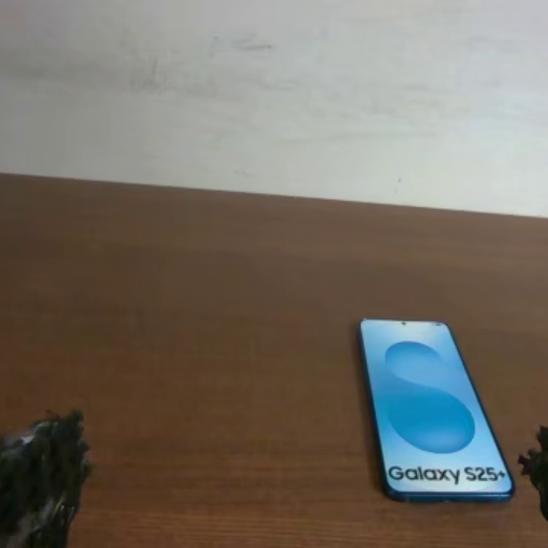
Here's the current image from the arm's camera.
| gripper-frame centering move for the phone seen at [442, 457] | 7 cm to the right and 16 cm down. |
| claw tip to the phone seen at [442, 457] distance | 23 cm. |
